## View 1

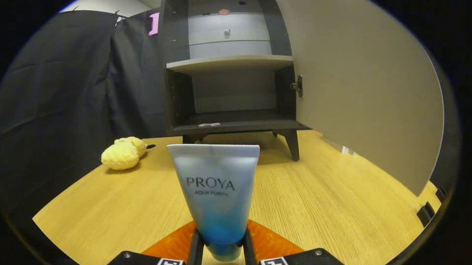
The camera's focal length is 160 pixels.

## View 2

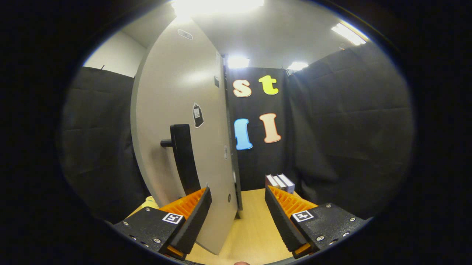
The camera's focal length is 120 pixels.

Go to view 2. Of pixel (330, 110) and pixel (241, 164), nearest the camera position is pixel (330, 110).
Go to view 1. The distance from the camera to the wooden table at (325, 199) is 28.3 cm.
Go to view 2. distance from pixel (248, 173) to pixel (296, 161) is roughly 47.1 cm
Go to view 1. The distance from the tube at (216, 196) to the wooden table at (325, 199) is 31.2 cm.
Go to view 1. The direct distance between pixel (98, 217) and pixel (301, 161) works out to 57.9 cm.
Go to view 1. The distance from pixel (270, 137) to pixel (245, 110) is 20.1 cm.
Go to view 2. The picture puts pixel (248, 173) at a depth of 104.7 cm.
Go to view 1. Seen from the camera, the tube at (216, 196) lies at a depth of 8.1 cm.
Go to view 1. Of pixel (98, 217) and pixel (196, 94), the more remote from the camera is pixel (196, 94).
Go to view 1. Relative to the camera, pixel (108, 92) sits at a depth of 77.2 cm.
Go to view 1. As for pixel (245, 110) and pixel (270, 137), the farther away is pixel (270, 137).
